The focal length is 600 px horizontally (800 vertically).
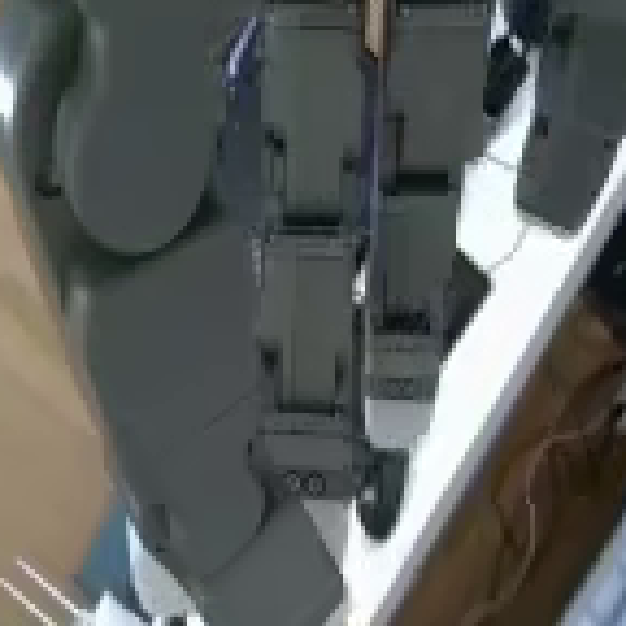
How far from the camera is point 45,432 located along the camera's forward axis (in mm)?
2627

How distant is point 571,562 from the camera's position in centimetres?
138.8

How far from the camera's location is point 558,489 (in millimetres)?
1524

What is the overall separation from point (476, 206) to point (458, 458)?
1.214 ft

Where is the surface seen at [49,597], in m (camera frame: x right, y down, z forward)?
(-1.242, 1.013, 2.681)

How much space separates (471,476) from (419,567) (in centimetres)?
9.3

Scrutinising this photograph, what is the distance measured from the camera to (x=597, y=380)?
5.231 feet

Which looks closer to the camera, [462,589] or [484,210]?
[484,210]

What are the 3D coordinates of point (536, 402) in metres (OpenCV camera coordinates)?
(0.649, 0.197, 1.758)

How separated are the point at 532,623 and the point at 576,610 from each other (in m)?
1.18

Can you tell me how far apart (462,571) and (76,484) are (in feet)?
6.00

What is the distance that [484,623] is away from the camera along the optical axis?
4.917 feet

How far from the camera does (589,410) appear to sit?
1567mm

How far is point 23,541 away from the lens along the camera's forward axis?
2.66 m

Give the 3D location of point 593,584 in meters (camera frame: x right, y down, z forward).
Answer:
(0.162, 0.119, 0.346)

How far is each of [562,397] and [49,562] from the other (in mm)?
2292

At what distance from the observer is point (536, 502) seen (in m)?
1.57

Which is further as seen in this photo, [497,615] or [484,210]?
[497,615]

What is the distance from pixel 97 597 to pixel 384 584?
7.975ft

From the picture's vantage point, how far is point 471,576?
1.62m
